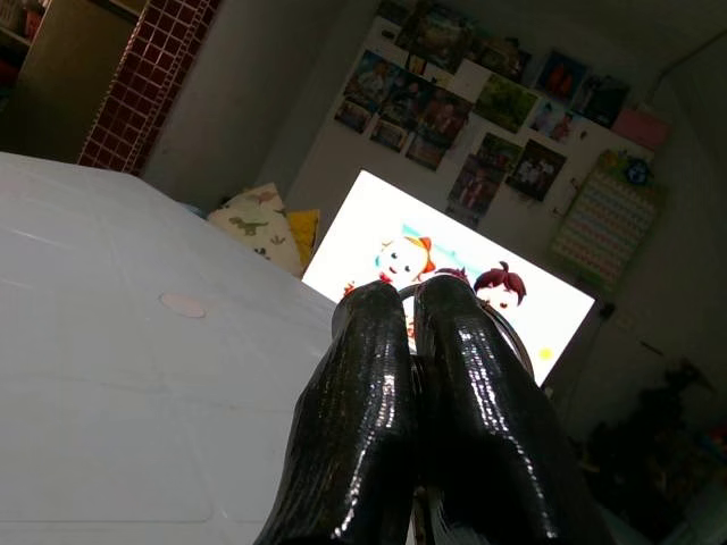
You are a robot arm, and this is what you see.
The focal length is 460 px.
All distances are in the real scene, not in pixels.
The spot at (135, 304) is how far from the spot at (208, 281)? Answer in a sentence.
Answer: It's about 164 millimeters.
quick check: the spot at (208, 281) or the spot at (266, 382) closer to cam? Tell me briefly.
Answer: The spot at (266, 382), I think.
Compute the depth of the spot at (220, 248) in camera coordinates. Tell me briefly.
Answer: 784 millimeters, roughly.
What's nearer the camera in this picture, the spot at (173, 208) or the spot at (59, 281)? Tell me briefly.
Answer: The spot at (59, 281).
Quick check: how far is the spot at (173, 208) from the spot at (220, 248)? Tell me briefly.
Answer: Looks like 147 millimeters.
